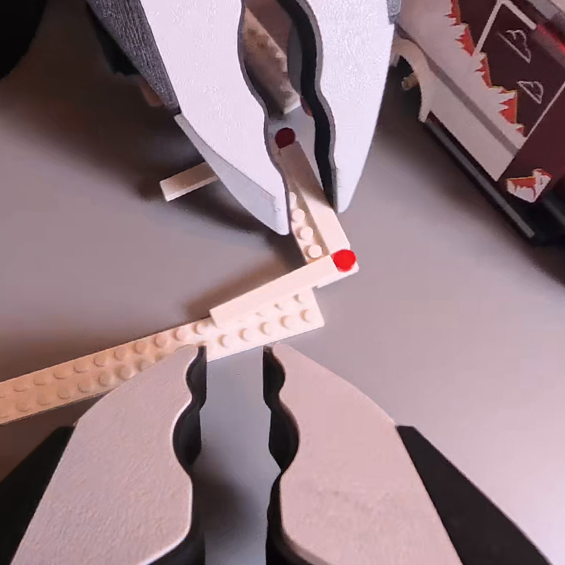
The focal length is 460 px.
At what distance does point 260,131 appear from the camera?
15.7cm

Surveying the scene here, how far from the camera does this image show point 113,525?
0.211 feet

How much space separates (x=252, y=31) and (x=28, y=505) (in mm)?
220

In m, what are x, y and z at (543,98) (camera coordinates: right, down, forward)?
(0.078, -0.052, 0.164)

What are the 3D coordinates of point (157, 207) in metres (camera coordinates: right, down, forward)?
(-0.054, -0.029, 0.200)

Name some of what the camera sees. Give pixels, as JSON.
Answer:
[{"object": "long white studded plastic plate", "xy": [152, 359]}]

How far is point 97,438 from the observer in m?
0.083

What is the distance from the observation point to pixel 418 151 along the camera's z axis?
0.697 feet

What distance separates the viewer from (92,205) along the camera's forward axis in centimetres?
20.0

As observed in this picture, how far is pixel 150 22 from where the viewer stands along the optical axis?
0.140 m

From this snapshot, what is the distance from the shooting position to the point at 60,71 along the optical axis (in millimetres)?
230

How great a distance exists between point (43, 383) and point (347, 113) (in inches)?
5.60

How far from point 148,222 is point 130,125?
50mm

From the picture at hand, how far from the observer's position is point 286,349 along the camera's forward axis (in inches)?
4.76
